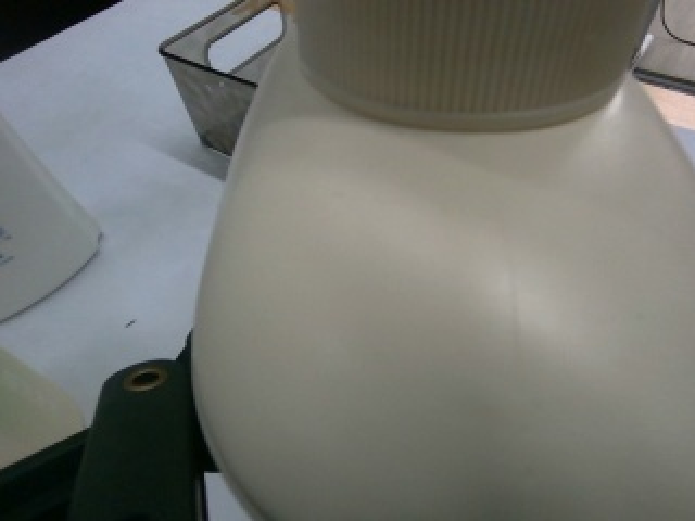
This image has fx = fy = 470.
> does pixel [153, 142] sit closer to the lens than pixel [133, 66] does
yes
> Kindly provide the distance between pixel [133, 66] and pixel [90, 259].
0.232 m
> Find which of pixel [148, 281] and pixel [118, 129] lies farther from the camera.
pixel [118, 129]
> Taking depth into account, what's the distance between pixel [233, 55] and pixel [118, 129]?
0.128 m
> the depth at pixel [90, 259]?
0.305 m
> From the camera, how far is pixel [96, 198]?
0.339 m
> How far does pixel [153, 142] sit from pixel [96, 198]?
0.064 m
